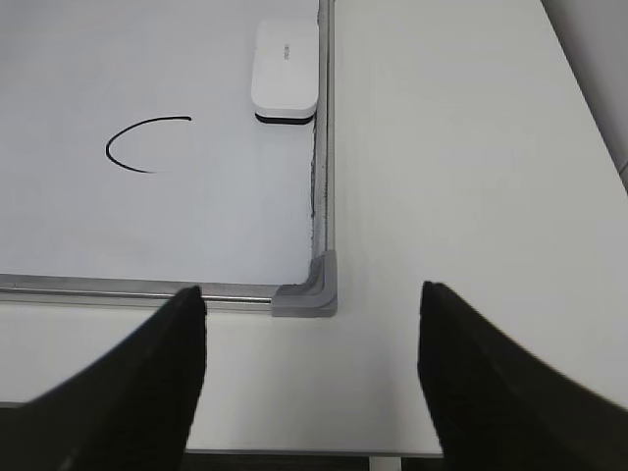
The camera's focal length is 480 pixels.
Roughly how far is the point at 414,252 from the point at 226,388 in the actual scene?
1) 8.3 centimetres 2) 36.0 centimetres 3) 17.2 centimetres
3) 17.2 centimetres

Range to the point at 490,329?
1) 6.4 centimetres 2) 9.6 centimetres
2) 9.6 centimetres

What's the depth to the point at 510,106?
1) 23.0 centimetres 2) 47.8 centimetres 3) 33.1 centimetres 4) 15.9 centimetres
2) 47.8 centimetres

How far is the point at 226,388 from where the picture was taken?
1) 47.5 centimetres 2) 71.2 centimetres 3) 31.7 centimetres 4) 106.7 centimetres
3) 31.7 centimetres

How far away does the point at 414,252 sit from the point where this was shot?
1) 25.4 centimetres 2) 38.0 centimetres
2) 38.0 centimetres

